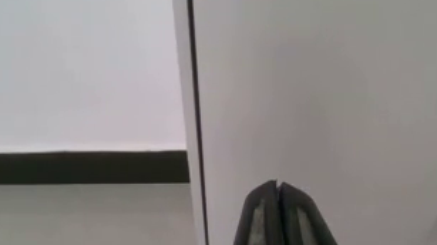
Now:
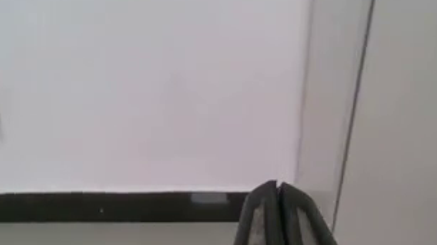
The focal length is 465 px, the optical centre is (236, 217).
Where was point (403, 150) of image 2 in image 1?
[267, 141]
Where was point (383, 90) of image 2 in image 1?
[219, 63]
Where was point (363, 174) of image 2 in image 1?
[218, 170]
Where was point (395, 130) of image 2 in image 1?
[249, 116]
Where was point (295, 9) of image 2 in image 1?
out of view
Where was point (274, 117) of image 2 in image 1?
[157, 65]
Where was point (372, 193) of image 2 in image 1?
[236, 191]
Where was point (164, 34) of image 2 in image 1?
out of view
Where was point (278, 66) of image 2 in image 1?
out of view
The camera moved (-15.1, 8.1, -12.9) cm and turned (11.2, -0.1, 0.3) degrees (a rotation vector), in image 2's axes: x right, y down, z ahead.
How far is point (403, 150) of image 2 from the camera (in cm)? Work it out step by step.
Match in image 1: (267, 141)
Lens distortion: small
Corrected for the turn = (267, 141) rotated by (-11.2, 0.1, -0.3) degrees = (267, 232)
Disparity in x = 267 - 403 = -136 px
Pixels from centre = 267 - 236 = 31 px
Depth = (focal length · move right - pixels from centre · move ahead) / disparity = (465 · (-15.1) - 31 · (-12.9)) / (-136) = (-7021.5 - (-399.9)) / (-136) = -6621.6 / (-136) = 48.7 cm
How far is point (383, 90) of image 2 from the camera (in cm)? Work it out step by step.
Match in image 1: (219, 63)
Lens distortion: small
Corrected for the turn = (219, 63) rotated by (-11.2, 0.1, -0.3) degrees = (220, 159)
Disparity in x = 220 - 383 = -163 px
Pixels from centre = 220 - 236 = -16 px
Depth = (focal length · move right - pixels from centre · move ahead) / disparity = (465 · (-15.1) - (-16) · (-12.9)) / (-163) = (-7021.5 - 206.4) / (-163) = -7227.9 / (-163) = 44.3 cm
